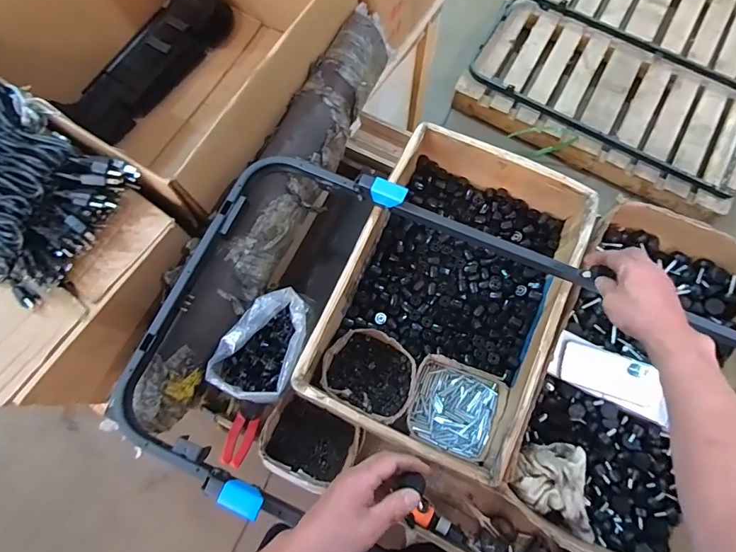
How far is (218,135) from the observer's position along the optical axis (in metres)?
0.683

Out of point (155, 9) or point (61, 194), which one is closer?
point (61, 194)

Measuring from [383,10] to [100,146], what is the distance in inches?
23.53

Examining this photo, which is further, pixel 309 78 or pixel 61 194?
pixel 309 78

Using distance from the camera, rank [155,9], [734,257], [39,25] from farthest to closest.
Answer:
[155,9] → [39,25] → [734,257]

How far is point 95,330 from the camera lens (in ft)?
2.150

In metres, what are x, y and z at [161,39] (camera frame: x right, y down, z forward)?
(-0.473, -0.542, 0.993)

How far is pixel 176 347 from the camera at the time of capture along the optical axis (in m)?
0.668

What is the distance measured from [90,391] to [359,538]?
525 millimetres

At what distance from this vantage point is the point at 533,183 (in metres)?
0.774

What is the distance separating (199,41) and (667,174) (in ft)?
5.187

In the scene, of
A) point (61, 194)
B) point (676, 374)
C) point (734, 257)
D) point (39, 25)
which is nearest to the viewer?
point (676, 374)

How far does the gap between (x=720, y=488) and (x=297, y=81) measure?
81.8 centimetres

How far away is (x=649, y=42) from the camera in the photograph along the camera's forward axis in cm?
169.5

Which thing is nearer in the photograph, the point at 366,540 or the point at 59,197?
the point at 366,540

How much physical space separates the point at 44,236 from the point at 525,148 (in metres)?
1.549

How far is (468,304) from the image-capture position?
809mm

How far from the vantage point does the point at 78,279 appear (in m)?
0.667

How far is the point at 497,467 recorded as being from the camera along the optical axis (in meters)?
0.622

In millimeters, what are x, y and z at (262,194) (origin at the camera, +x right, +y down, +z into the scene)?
(-177, -136, 723)

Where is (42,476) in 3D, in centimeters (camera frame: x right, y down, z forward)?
(-113.2, 69.8, 152.0)

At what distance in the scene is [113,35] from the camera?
102.5 centimetres

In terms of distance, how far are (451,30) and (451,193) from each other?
1.298 meters
